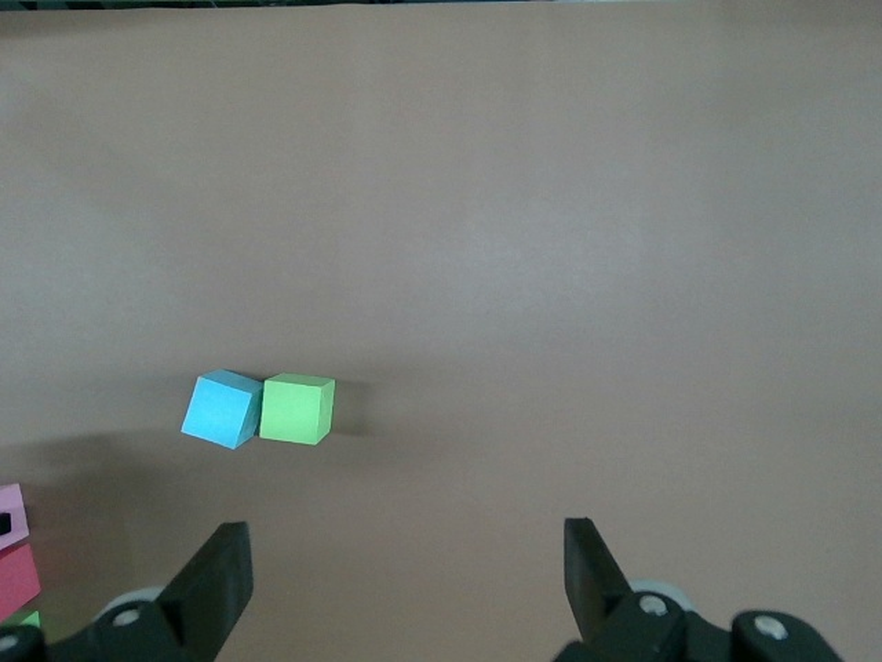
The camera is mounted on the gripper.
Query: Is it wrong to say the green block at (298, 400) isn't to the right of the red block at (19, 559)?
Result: yes
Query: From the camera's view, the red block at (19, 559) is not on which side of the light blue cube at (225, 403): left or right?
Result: right
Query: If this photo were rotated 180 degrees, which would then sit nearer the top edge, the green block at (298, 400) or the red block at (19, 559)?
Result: the red block
